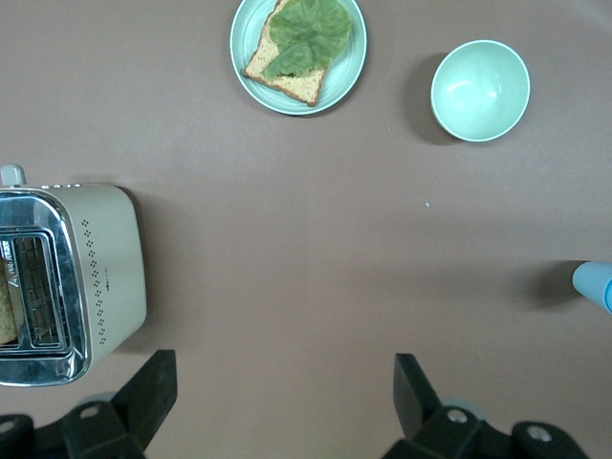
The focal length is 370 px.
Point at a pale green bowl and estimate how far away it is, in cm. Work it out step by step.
Pixel: (481, 86)
Endpoints: (480, 40), (480, 141)
Apparent span = 141 - 40 = 101 px
Physical span ~ 13.6 cm
Depth = focal length * physical span / apparent span = 370 * 13.6 / 101 = 49.8 cm
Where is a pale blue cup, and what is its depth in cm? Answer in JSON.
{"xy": [591, 279], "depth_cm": 54.7}
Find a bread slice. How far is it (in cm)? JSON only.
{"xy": [302, 88], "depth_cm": 54.4}
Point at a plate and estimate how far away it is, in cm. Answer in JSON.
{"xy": [345, 69], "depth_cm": 54.9}
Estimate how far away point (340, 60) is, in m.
0.547
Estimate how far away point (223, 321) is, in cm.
63.4
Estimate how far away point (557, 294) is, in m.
0.602
